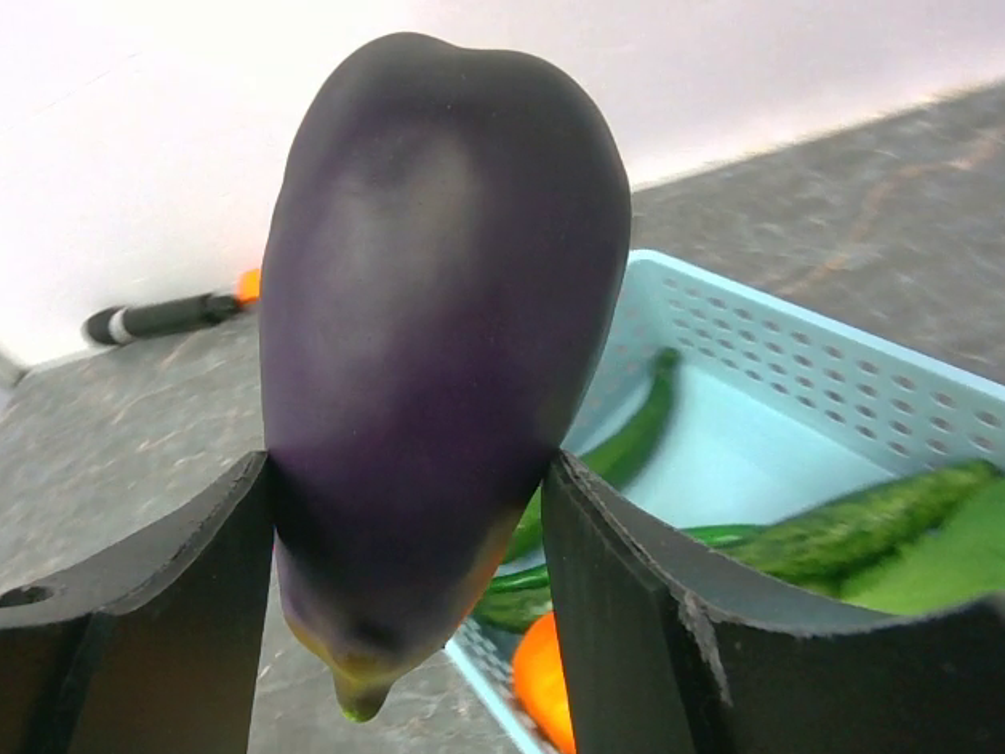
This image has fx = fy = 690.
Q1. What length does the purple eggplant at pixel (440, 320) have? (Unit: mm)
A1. 132 mm.

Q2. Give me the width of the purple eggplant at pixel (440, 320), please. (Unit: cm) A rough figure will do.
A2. 6 cm.

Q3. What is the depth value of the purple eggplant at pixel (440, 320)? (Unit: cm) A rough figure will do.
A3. 11 cm.

